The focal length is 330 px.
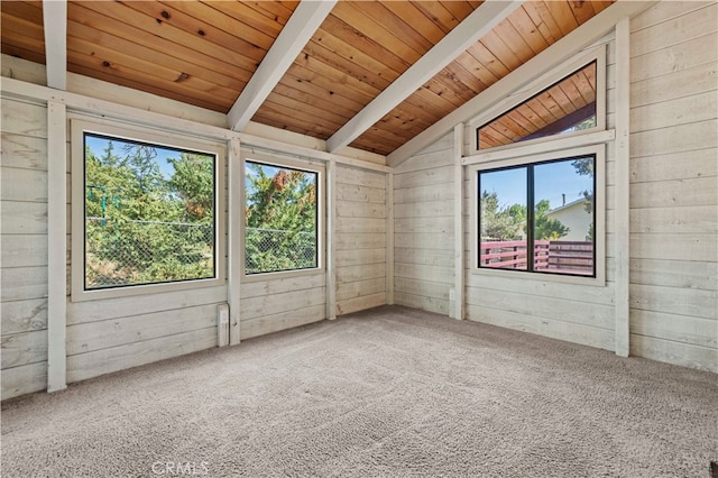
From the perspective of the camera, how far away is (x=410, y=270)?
447cm

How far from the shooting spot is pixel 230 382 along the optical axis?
228 cm

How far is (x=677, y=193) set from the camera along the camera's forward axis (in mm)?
2586

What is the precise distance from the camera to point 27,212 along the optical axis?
2.11 m

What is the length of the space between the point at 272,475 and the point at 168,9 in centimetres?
259

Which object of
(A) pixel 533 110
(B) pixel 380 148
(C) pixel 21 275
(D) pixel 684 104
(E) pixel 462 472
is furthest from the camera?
(B) pixel 380 148

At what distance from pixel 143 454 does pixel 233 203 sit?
6.49 ft

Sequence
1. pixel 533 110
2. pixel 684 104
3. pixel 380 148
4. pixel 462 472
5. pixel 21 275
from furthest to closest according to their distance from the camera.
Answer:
pixel 380 148 → pixel 533 110 → pixel 684 104 → pixel 21 275 → pixel 462 472

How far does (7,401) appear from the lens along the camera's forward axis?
202 centimetres

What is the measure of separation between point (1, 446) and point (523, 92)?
4.56 metres

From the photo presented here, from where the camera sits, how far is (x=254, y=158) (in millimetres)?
3240

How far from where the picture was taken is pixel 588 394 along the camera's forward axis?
212 centimetres

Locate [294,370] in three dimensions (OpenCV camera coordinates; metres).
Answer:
(-0.48, 0.97, 2.46)

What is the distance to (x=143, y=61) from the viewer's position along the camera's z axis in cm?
230

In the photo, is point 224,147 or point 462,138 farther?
point 462,138

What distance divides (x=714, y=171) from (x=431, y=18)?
2.36m

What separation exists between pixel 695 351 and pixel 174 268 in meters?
4.11

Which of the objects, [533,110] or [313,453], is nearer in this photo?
[313,453]

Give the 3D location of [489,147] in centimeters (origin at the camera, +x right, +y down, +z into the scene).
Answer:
(144, -101, 369)

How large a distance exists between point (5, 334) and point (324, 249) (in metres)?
2.60

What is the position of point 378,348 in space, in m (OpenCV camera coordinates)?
(0.17, 0.96, 2.93)

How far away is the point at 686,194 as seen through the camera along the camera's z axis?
8.37 feet

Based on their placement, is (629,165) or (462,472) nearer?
(462,472)
